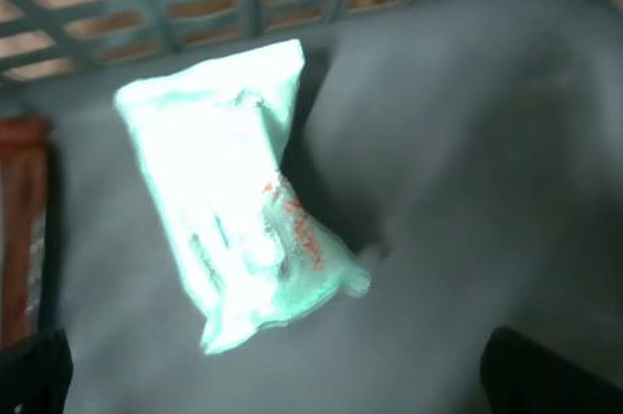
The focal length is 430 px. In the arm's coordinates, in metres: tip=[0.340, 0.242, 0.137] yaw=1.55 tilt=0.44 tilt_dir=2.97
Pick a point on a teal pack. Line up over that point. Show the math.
Teal pack: pixel (266, 264)
Spot straight below the gripper: (259, 279)
Offset right in the picture ≈ 0.003 m
Offset up in the picture ≈ 0.006 m
Picture right, in the arm's axes = (cos(yaw), sin(yaw)) = (cos(1.55), sin(1.55)) = (0.021, 1.000)
Picture up, in the arm's axes = (-sin(yaw), cos(yaw)) = (-1.000, 0.021)
Move = offset right * picture right + offset up * picture up = 0.003 * (0.021, 1.000) + 0.006 * (-1.000, 0.021) = (-0.006, 0.003) m
Goal = tip + move = (0.340, 0.242) + (-0.006, 0.003) = (0.334, 0.245) m
Distance to move = sqrt((-0.006)^2 + 0.003^2) = 0.007 m
Lined up before the move (within 0.02 m)? 0.007 < 0.02, so yes
